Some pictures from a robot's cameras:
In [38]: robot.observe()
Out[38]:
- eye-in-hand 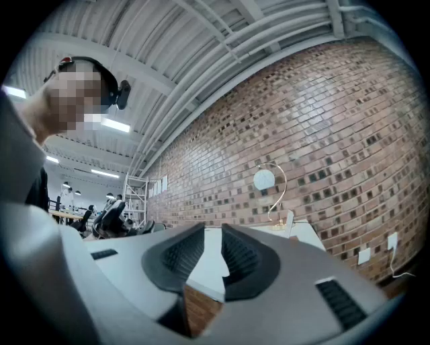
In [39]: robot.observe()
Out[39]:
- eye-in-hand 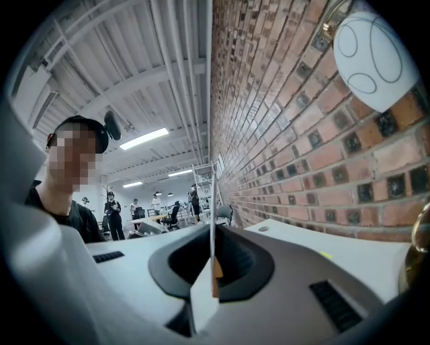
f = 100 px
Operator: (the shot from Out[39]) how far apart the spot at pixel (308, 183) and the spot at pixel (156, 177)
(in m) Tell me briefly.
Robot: approx 4.98 metres
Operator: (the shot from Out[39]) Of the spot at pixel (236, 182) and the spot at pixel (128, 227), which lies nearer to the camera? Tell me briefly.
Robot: It looks like the spot at pixel (236, 182) is nearer.
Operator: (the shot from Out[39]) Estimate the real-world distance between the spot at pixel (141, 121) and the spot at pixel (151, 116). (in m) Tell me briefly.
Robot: Roughly 0.30 metres.
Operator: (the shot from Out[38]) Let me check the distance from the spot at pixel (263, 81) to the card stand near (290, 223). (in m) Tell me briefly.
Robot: I'd say 1.38 metres.
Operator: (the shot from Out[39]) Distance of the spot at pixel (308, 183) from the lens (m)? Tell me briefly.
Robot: 0.28 metres or so.
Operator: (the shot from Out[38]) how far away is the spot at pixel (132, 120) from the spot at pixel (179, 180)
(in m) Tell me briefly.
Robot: Estimated: 2.06 metres.
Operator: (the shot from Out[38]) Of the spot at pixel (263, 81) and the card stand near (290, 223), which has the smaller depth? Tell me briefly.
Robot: The card stand near (290, 223) is closest.
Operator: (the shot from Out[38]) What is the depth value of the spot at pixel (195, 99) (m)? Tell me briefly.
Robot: Roughly 1.77 metres from the viewpoint.
